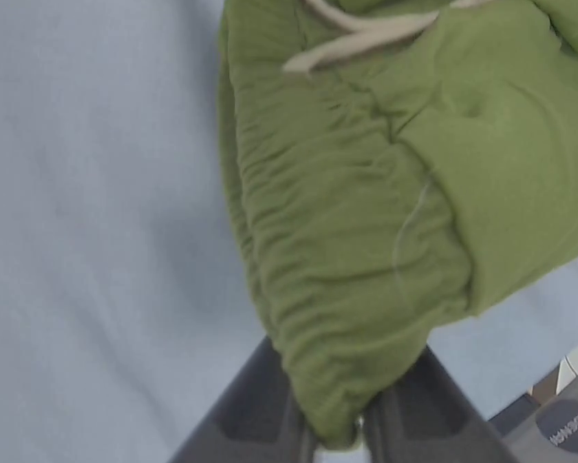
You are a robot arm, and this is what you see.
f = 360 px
the surface at 73,51 depth value (mm): 110
direct distance the surface at 181,242–the surface at 52,192 (mm): 50
camera range to the surface at 104,114 (mm): 119
depth excess of the surface at 181,242 over the surface at 52,192 (mm): 21
real distance the surface at 188,388 to the surface at 73,51 (mm): 134
the surface at 188,388 camera distance (mm): 144
